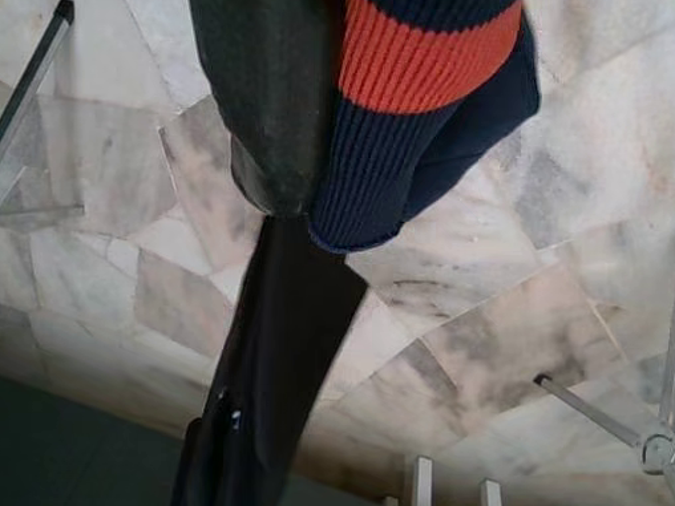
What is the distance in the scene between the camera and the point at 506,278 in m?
0.987

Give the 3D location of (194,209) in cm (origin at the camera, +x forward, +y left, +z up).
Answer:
(102.6, 28.1, 8.6)

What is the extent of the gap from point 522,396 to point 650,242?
44.3cm

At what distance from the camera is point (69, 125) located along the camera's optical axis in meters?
0.957

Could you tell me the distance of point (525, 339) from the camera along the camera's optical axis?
1.070 metres

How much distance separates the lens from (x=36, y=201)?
1.079 m

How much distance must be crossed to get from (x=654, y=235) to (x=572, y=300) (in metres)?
0.178

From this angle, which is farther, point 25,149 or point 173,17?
point 25,149

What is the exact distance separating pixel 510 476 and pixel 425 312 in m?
0.585

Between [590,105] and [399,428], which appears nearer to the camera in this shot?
[590,105]

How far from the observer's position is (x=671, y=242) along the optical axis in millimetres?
895

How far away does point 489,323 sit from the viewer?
41.84 inches

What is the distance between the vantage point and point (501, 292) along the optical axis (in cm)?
101.0

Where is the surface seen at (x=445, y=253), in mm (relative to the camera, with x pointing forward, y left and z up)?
(979, -196, 0)

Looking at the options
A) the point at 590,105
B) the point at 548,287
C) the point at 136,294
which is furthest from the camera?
the point at 136,294

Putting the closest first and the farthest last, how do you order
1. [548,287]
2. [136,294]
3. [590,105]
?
[590,105]
[548,287]
[136,294]

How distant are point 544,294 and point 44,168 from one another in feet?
3.266

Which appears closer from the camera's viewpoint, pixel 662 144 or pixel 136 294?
pixel 662 144

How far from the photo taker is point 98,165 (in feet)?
3.278

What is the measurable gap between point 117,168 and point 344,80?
3.381 ft

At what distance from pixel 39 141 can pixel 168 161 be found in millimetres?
266

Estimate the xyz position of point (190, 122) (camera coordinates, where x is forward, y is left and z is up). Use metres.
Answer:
(0.912, 0.257, 0.228)

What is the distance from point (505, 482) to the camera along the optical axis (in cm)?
138.1
